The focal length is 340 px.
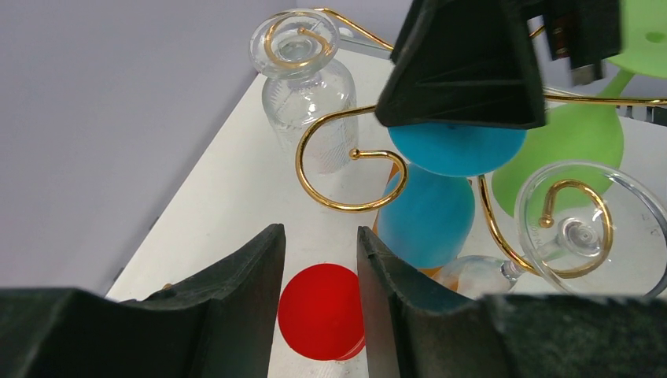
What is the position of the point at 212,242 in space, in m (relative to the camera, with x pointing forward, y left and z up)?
(0.518, 0.181, -0.074)

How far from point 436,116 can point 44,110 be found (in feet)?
1.303

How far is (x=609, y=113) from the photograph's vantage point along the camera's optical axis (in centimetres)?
25.0

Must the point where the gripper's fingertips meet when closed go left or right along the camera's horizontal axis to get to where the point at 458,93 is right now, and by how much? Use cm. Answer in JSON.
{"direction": "right", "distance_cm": 6.3}

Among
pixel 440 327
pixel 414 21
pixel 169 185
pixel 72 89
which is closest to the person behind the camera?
pixel 440 327

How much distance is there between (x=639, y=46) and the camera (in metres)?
0.180

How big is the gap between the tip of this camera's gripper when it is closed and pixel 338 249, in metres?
0.355

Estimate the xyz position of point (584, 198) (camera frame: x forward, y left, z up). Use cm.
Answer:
(15.9, -11.9, -0.2)

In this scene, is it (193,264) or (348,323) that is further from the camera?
(193,264)

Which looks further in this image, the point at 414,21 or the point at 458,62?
the point at 414,21

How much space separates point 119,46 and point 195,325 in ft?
1.516

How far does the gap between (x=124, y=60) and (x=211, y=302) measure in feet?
1.496

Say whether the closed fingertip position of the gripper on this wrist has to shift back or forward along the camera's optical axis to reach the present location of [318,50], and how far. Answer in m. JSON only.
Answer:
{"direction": "forward", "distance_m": 0.056}

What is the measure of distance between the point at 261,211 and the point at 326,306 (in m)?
0.266

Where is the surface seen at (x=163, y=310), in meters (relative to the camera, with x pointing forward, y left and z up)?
(0.044, 0.022, -0.015)

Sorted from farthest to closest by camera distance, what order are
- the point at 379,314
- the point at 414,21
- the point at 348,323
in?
1. the point at 348,323
2. the point at 414,21
3. the point at 379,314

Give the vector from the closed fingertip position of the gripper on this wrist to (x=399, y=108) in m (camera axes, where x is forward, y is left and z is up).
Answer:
(0.021, -0.039, 0.060)

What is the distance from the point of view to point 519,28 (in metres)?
0.113

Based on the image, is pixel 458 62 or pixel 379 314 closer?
pixel 379 314

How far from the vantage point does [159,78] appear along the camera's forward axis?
471 millimetres

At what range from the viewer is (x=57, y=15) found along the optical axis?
0.332m

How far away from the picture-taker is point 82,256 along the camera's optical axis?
1.477 feet

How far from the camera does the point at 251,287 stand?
0.088m

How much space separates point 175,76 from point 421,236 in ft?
1.415

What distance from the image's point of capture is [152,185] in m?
0.527

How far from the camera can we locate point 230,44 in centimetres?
58.4

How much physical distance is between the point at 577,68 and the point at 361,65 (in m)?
0.582
